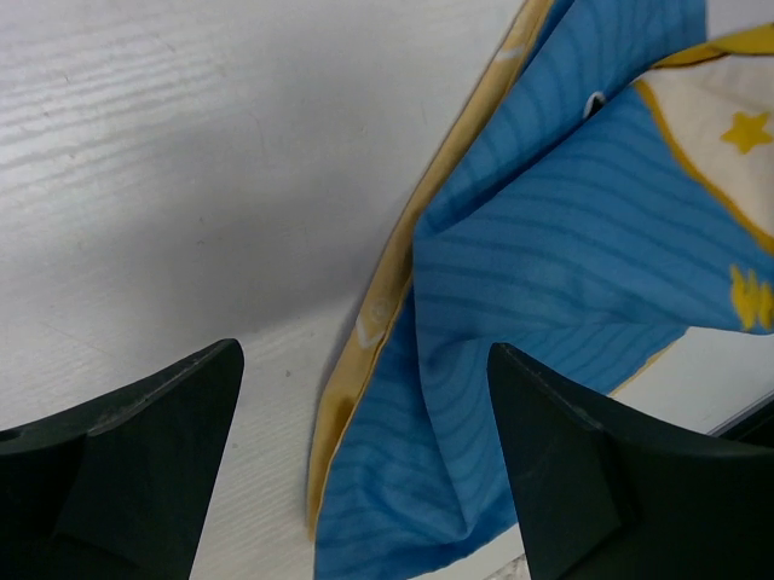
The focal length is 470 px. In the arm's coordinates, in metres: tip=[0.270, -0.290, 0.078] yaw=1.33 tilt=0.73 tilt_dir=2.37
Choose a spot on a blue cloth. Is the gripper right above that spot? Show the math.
Blue cloth: at (571, 247)
Spot straight below the gripper: (312, 304)
Offset right in the picture ~ 0.086 m
Offset up in the picture ~ 0.028 m
Picture right, in the arm's axes = (cos(yaw), sin(yaw)) = (cos(1.33), sin(1.33)) = (0.238, 0.971)
Picture up, in the arm's axes = (-sin(yaw), cos(yaw)) = (-0.971, 0.238)
Move = offset right * picture right + offset up * picture up = 0.086 * (0.238, 0.971) + 0.028 * (-0.971, 0.238) = (-0.007, 0.090) m
New position = tip + move = (0.270, -0.290) + (-0.007, 0.090) = (0.263, -0.200) m
Distance to move = sqrt((-0.007)**2 + 0.090**2) = 0.090 m
Lined up (within 0.02 m)? 0.090 >= 0.02, so no
